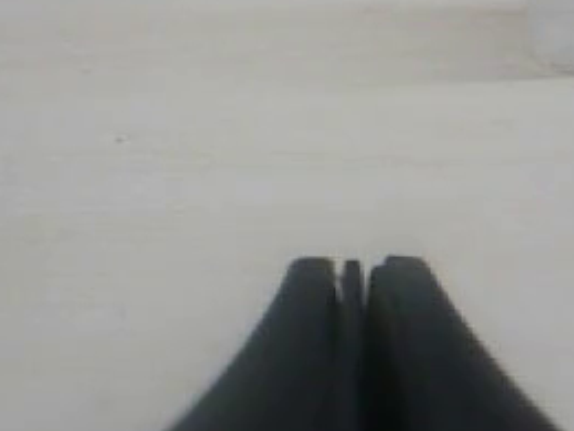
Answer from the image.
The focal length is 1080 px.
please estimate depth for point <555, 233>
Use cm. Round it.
42 centimetres
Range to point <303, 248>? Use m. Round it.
0.42 metres
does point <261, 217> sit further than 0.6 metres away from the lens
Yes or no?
no
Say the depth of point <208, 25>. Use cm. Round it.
57 centimetres
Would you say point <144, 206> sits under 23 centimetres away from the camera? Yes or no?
no
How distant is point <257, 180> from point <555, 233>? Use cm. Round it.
13 centimetres
